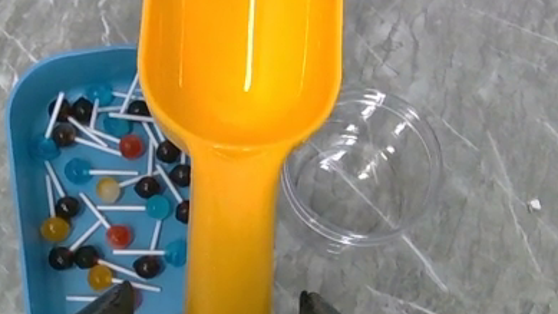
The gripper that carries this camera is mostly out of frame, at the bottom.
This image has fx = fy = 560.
need to line the fingers up with the blue tray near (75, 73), which way, left or right?
left
Forward distance along the approach axis, fingertips to the blue tray? (Unit: millimetres)
about 200mm
Relative to the gripper, how far over to the left or right is the yellow scoop? (Unit: millimetres)
5mm to the right
Is the yellow scoop still farther away than 180mm along the line the tool tip is pointing?
no
